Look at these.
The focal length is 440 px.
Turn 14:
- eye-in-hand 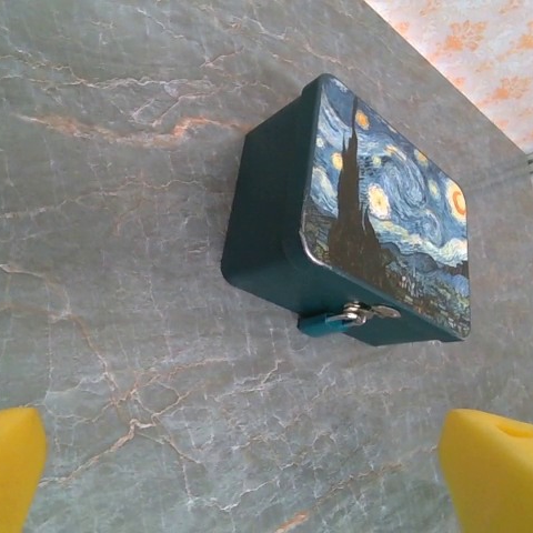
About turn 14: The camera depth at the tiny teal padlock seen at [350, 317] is 28.3 centimeters.
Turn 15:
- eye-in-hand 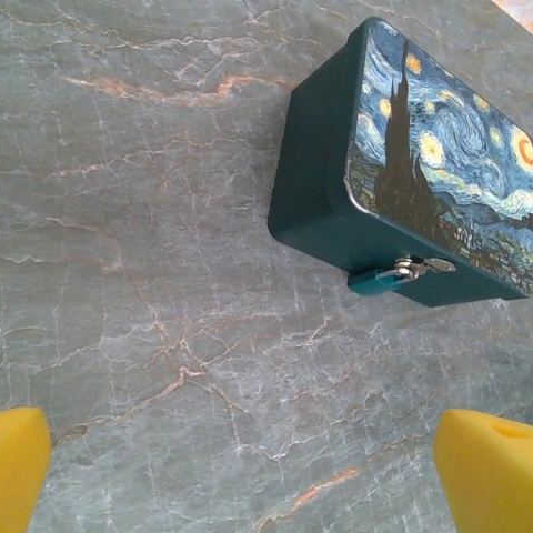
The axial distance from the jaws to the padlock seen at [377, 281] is 18.6 centimeters.
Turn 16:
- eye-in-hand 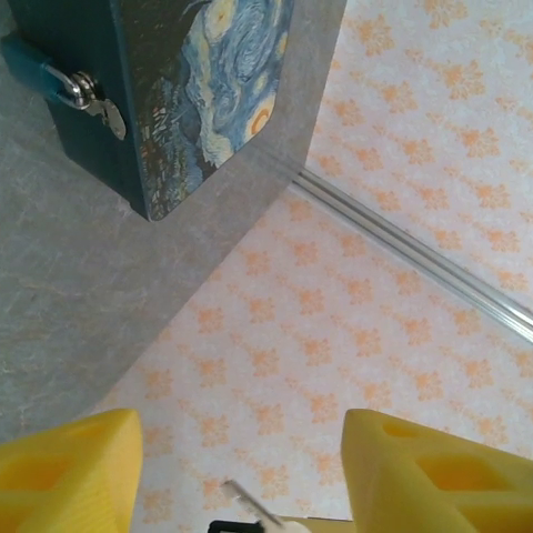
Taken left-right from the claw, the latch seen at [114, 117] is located 5.8 centimeters to the left.
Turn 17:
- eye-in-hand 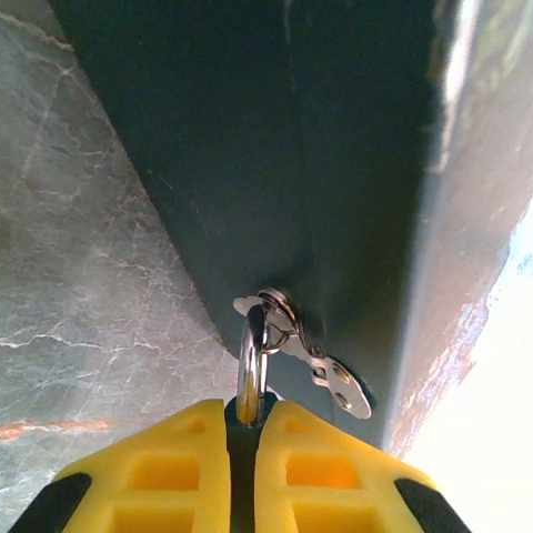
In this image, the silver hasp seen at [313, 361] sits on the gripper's right.
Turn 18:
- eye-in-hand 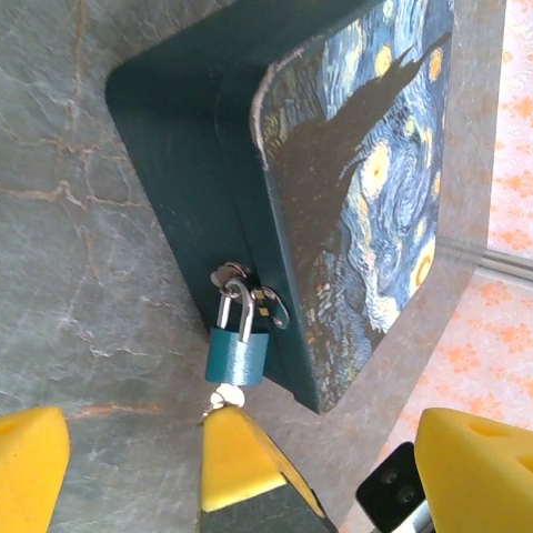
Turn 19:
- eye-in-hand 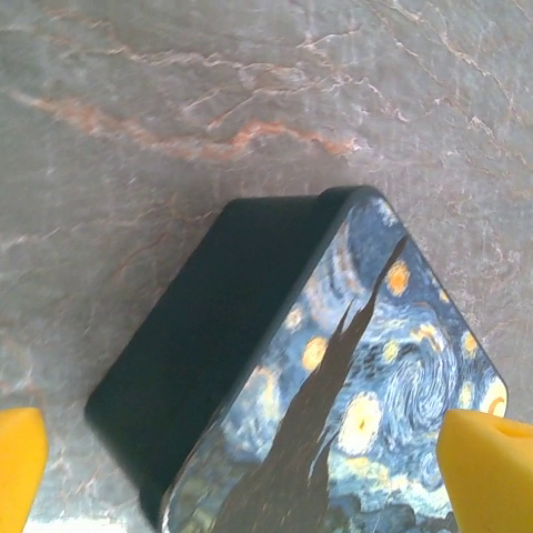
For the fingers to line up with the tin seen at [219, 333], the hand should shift 0.7 centimeters to the left.
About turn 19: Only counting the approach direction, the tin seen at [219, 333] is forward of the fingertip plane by 5.1 centimeters.
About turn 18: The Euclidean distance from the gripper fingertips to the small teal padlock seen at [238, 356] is 8.6 centimeters.
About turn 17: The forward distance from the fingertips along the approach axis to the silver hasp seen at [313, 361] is 1.5 centimeters.
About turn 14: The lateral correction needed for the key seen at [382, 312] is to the right.
